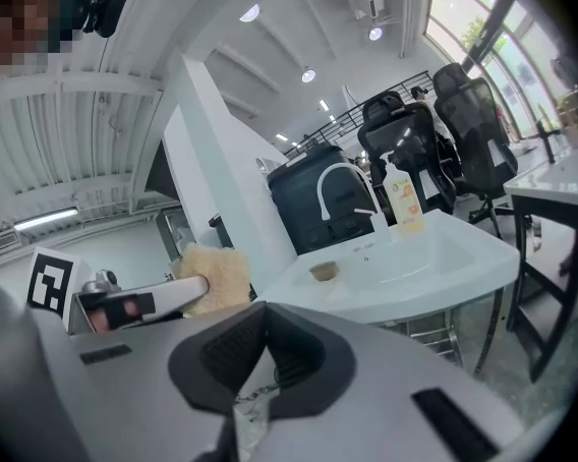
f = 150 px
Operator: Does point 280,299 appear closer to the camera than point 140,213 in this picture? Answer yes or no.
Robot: yes
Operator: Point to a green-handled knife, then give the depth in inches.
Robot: not in this picture
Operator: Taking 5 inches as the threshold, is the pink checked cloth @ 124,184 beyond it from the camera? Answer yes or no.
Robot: no pink checked cloth in view
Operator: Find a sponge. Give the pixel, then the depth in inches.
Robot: 214,279, 6.2 inches
